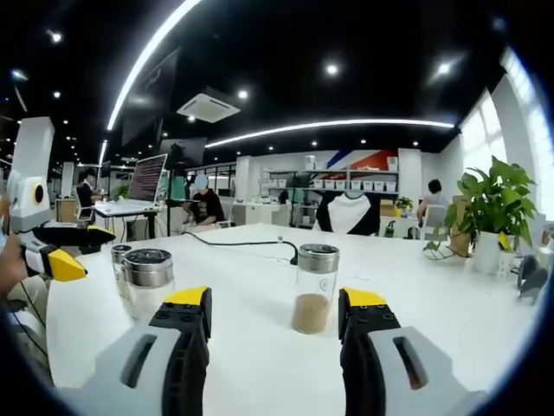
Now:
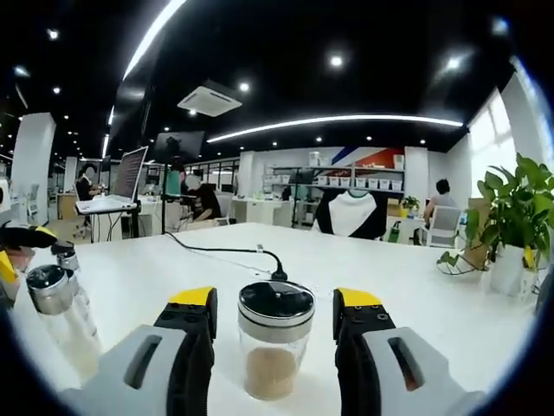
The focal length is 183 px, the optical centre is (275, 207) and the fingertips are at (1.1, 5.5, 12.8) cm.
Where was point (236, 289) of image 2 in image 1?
[261, 276]
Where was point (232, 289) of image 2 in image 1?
[257, 276]
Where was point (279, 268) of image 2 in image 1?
[296, 254]
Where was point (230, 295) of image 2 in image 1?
[255, 282]
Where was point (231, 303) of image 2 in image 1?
[256, 289]
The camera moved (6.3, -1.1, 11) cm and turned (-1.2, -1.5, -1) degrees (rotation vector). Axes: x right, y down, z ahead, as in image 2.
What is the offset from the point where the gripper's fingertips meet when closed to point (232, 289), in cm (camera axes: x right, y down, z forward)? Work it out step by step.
In image 1: (257, 276)
Lens distortion: too large to triangulate
Depth ≈ 33.2 cm
Right of the camera ≈ -8.6 cm
Down from the camera ≈ 16.2 cm
Offset = (right, down, depth) - fingertips = (-8.6, 16.2, 33.2) - (1.1, 5.5, 12.8) = (-9.7, 10.7, 20.4) cm
If I closed now, would that point be between the fingertips? no
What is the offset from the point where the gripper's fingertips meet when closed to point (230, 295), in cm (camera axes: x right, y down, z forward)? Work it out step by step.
In image 1: (255, 282)
Lens distortion: too large to triangulate
Depth ≈ 30.5 cm
Right of the camera ≈ -8.3 cm
Down from the camera ≈ 16.4 cm
Offset = (right, down, depth) - fingertips = (-8.3, 16.4, 30.5) - (1.1, 5.5, 12.8) = (-9.4, 10.9, 17.7) cm
If I closed now, would that point be between the fingertips? no
